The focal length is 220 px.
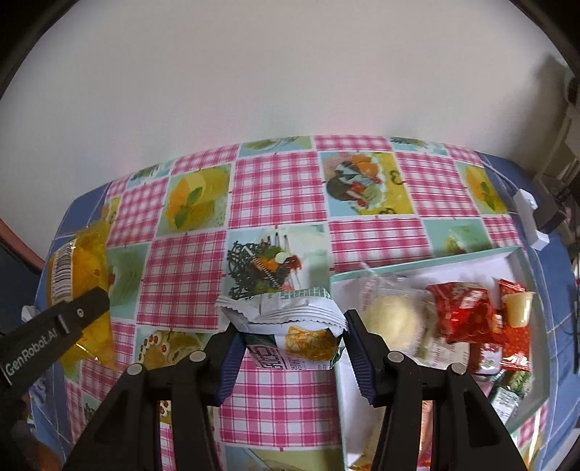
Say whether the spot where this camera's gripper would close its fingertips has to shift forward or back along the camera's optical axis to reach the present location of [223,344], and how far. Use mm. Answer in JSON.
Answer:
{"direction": "back", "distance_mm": 47}

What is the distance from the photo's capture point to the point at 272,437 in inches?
6.22

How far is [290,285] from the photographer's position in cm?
23.1

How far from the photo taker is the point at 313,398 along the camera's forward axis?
17.6cm

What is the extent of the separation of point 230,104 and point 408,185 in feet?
0.964

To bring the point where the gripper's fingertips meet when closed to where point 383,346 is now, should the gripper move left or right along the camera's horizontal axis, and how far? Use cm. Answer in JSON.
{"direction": "right", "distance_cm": 3.5}

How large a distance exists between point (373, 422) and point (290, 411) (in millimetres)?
80

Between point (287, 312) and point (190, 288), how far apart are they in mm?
186

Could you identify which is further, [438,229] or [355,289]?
[438,229]

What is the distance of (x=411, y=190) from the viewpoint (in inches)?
10.82

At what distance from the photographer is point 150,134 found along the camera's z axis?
0.983 ft

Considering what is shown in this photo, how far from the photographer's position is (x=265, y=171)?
30.2cm

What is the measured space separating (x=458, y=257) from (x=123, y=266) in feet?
1.447

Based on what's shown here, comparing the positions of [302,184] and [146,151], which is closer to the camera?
[302,184]

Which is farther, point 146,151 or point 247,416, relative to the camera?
point 146,151

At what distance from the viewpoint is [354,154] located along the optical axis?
0.990 feet

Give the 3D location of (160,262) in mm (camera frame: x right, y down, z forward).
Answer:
(-177, 9, 259)

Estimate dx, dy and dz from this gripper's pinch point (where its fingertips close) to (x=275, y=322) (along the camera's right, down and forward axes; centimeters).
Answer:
(-0.9, -0.8, -3.8)

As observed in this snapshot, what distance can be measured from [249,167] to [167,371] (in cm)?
29.9

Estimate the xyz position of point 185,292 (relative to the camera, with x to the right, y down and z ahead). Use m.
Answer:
(-0.126, 0.044, 0.236)

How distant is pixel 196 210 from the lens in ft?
0.953

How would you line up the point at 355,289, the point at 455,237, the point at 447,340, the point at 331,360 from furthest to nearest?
the point at 455,237, the point at 355,289, the point at 447,340, the point at 331,360

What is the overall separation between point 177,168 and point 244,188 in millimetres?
153

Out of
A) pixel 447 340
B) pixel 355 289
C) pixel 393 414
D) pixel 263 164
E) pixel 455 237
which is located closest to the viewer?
pixel 393 414

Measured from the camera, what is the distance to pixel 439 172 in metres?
0.287

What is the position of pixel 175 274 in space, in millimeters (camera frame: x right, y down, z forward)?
(-146, 24, 249)

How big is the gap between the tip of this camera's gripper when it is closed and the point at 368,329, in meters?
0.076
